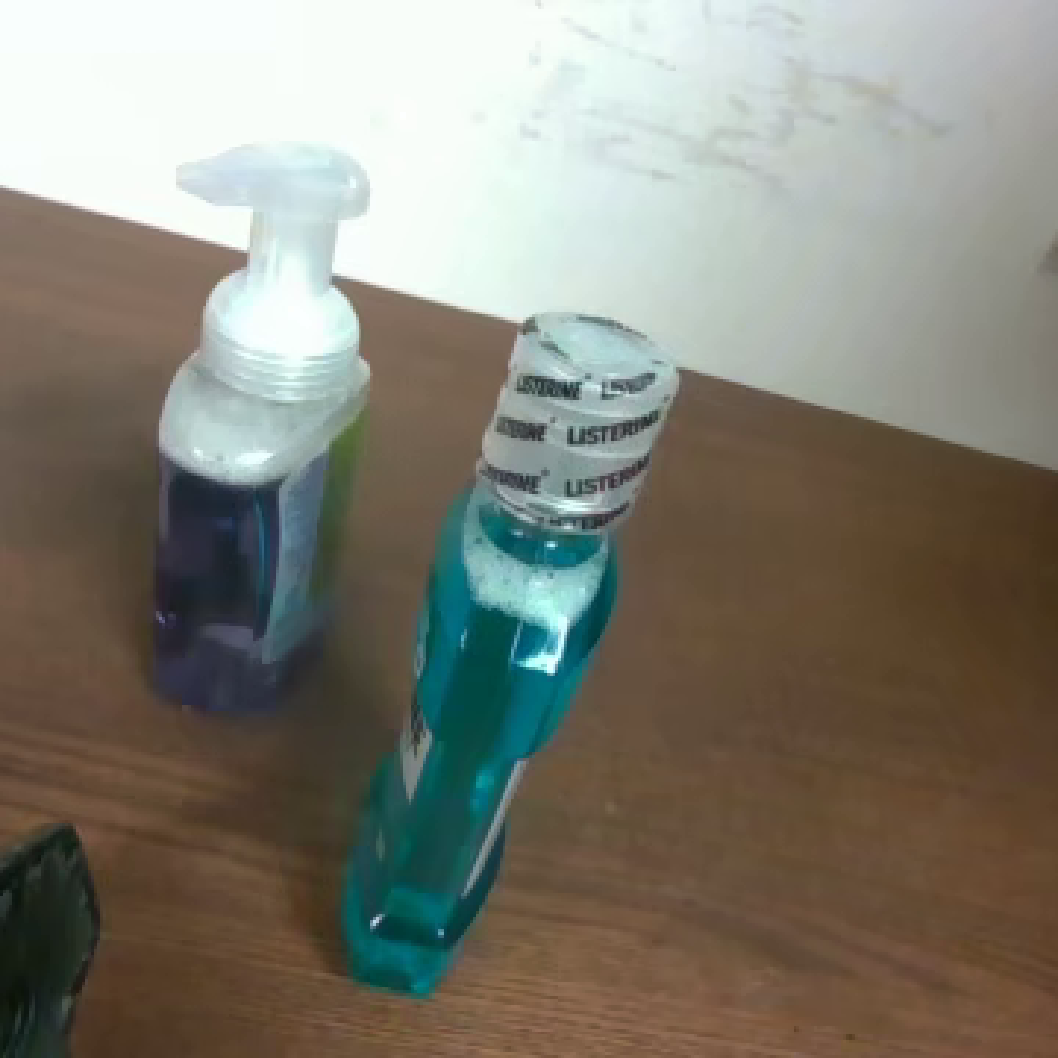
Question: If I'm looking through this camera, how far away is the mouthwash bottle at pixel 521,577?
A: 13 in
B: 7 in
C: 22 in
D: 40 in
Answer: B

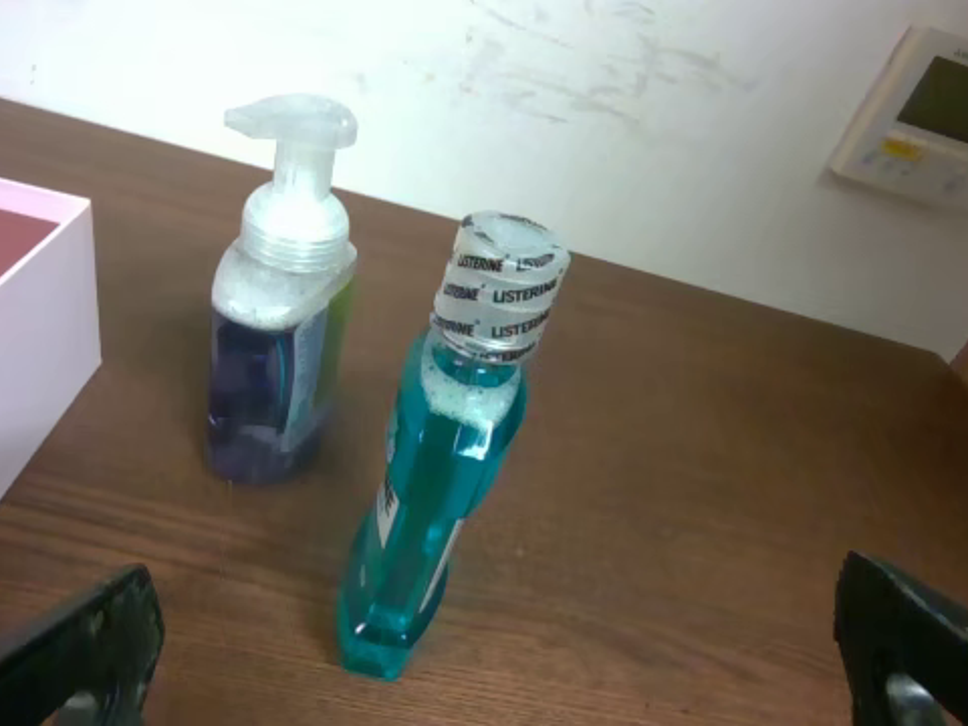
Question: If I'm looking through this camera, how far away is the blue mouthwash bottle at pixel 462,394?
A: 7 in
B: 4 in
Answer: A

